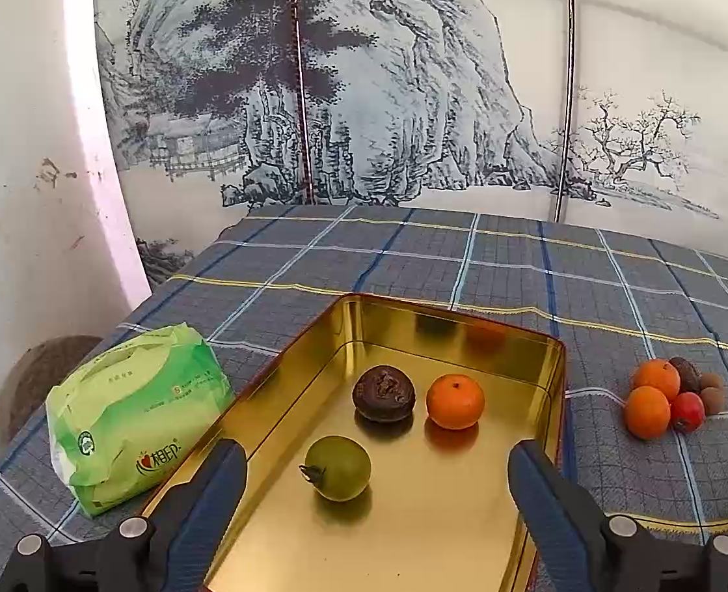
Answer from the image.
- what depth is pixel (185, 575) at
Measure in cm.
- 6 cm
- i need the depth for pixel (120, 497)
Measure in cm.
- 19 cm
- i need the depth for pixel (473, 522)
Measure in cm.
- 19 cm
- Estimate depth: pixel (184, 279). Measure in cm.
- 47 cm
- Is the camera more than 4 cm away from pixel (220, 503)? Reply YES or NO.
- YES
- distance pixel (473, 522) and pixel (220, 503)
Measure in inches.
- 6 in
